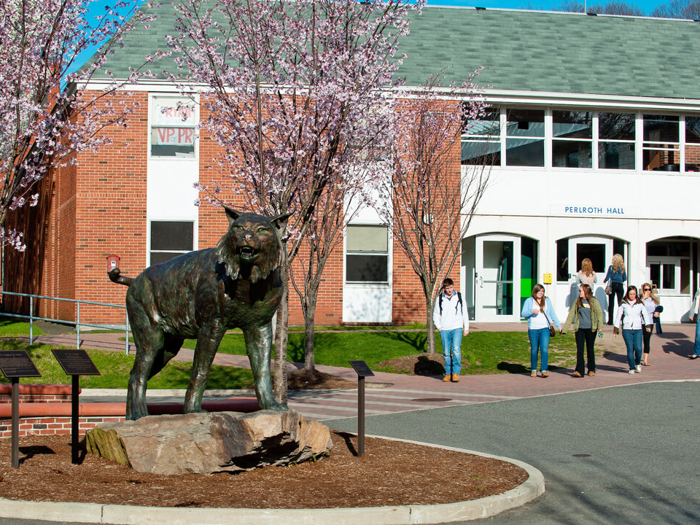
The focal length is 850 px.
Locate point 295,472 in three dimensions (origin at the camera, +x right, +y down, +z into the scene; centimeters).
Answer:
(-48, 186, 751)

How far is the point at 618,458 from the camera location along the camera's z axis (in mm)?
9270

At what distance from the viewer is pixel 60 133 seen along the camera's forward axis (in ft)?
30.8

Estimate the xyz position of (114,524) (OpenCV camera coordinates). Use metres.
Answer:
(-1.67, 1.87, 5.99)

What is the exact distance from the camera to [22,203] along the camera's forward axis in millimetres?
9410

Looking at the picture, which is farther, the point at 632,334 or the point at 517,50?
the point at 517,50

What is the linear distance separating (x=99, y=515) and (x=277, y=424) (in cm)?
180

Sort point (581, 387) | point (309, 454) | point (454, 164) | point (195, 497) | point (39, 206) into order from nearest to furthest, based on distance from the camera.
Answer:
point (195, 497) < point (309, 454) < point (581, 387) < point (454, 164) < point (39, 206)

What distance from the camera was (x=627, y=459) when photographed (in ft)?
30.2

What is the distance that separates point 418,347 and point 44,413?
39.4 ft

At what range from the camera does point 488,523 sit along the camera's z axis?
21.2 feet

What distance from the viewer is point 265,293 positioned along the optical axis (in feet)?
24.3

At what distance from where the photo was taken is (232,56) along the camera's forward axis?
35.7ft

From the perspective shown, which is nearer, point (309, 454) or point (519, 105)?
point (309, 454)

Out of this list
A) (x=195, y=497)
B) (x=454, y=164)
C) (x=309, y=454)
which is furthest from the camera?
(x=454, y=164)

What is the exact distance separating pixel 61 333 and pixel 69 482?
15.6 meters

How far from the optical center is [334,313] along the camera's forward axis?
23672mm

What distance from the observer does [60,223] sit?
25397 millimetres

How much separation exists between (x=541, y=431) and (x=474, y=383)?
16.8 feet

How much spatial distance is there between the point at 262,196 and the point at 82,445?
11.0 feet

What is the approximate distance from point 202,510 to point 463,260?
806 inches

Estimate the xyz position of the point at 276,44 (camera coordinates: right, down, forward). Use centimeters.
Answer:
(-102, -305, 1184)

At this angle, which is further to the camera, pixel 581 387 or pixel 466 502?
pixel 581 387
